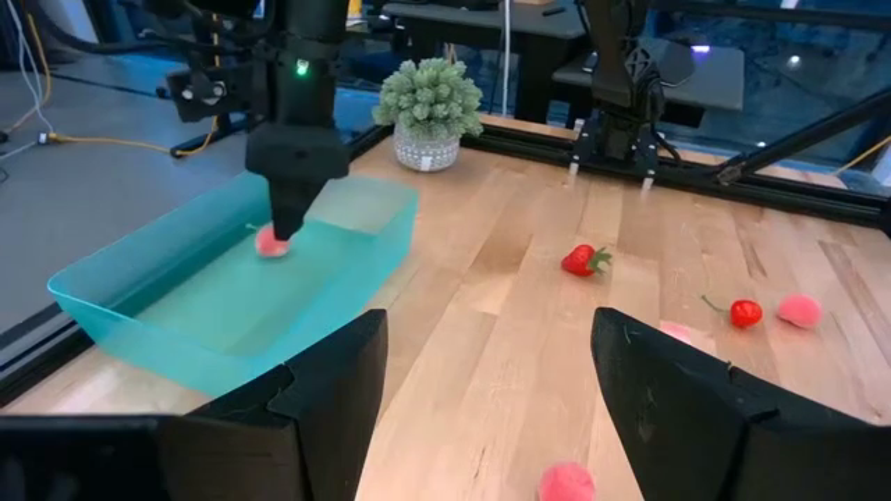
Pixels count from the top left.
### Which direction and how far sideways to align the fingertips with the strawberry @ (579, 263)?
right 12.2 cm

### How deep is the strawberry @ (579, 263) relative to the fingertips, in the gripper's pointing direction?
roughly 33.5 cm

